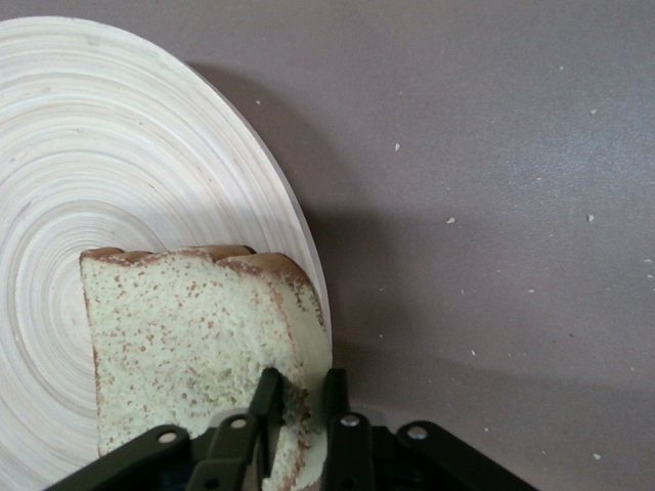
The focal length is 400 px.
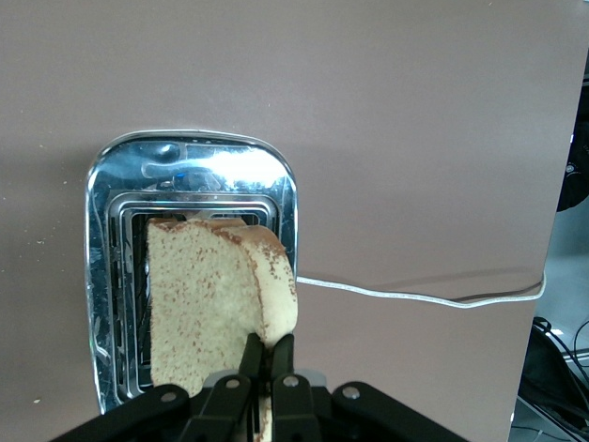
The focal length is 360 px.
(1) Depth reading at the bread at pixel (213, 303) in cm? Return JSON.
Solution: {"value_cm": 18.2}
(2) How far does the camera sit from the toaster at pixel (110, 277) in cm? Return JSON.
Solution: {"value_cm": 25.0}
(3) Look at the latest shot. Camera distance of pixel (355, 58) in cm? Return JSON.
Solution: {"value_cm": 44.7}
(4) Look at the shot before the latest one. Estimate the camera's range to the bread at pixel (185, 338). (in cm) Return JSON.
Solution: {"value_cm": 16.6}
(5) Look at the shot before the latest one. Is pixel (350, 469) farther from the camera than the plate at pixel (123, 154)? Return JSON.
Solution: {"value": false}
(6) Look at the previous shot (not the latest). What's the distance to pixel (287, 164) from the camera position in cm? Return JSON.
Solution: {"value_cm": 20.5}
